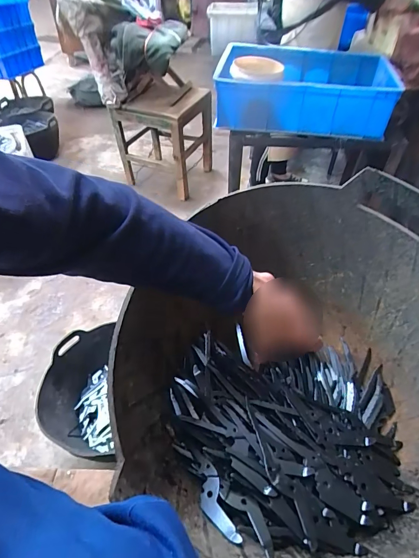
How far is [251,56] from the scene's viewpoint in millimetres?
1103

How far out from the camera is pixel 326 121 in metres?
1.003

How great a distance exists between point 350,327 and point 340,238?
6.08 inches

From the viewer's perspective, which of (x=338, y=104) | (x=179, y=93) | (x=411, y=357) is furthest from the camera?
(x=179, y=93)

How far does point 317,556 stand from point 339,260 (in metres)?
0.355

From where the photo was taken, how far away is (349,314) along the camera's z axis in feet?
1.778

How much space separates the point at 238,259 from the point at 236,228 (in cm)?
13.0

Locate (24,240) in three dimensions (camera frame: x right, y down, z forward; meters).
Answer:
(-0.116, -0.024, 0.214)

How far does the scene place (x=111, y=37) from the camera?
1750 mm

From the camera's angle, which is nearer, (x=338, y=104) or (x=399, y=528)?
(x=399, y=528)

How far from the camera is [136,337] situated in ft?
1.305

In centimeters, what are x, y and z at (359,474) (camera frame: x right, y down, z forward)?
(16.4, 21.3, 37.2)

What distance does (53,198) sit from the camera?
0.226 meters

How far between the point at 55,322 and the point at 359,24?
1756mm

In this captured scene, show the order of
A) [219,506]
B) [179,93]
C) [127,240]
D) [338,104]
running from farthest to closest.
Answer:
[179,93]
[338,104]
[219,506]
[127,240]

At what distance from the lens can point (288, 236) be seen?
50.2cm

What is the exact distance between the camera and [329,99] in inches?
37.23

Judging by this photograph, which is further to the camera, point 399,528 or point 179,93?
point 179,93

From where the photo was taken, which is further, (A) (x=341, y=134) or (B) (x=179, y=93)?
(B) (x=179, y=93)

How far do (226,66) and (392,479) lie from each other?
3.682 feet

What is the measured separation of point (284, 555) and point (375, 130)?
1058 millimetres

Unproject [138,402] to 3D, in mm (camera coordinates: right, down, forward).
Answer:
(-78, 134, 372)

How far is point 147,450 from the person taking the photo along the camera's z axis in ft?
1.147
